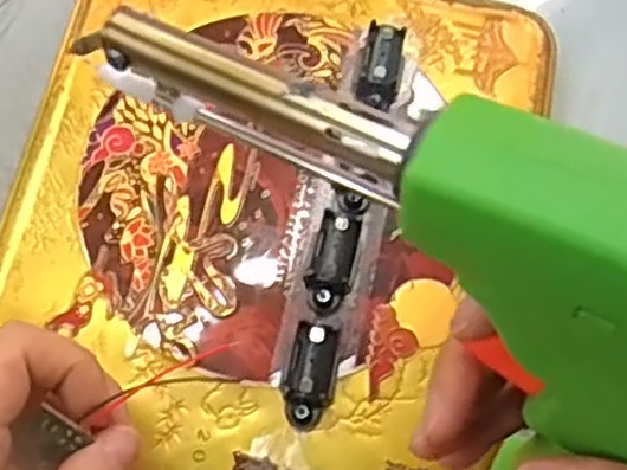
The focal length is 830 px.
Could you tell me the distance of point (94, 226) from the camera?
0.303 meters

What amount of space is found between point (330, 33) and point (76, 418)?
0.181 meters

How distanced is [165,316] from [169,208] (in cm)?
4.1

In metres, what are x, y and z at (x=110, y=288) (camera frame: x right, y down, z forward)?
(-0.073, 0.019, 0.296)

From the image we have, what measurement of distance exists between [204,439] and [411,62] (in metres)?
0.164

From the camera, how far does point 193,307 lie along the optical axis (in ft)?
0.967

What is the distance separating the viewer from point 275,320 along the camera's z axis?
0.291 meters

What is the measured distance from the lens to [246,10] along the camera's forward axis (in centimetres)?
33.4

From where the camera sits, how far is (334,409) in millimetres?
286

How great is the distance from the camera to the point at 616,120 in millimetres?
346

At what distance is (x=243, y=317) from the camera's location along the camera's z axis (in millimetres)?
293

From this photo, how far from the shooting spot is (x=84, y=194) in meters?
0.307

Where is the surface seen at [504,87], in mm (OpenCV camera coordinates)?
(74, -58, 327)

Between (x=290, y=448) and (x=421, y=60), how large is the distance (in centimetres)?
15.8

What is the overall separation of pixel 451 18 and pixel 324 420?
0.168 meters

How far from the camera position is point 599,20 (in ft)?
1.176

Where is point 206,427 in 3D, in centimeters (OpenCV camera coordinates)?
(-3.7, 6.6, 28.2)
